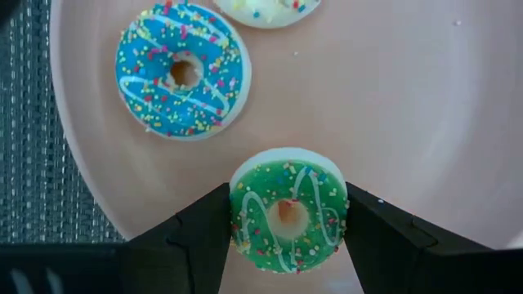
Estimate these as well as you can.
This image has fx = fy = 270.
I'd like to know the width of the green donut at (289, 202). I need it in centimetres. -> 3.6 centimetres.
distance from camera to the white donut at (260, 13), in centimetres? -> 8.3 centimetres.
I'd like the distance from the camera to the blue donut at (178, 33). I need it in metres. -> 0.078 metres.
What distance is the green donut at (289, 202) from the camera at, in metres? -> 0.085 metres.
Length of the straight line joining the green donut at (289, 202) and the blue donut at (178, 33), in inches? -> 2.4 inches.
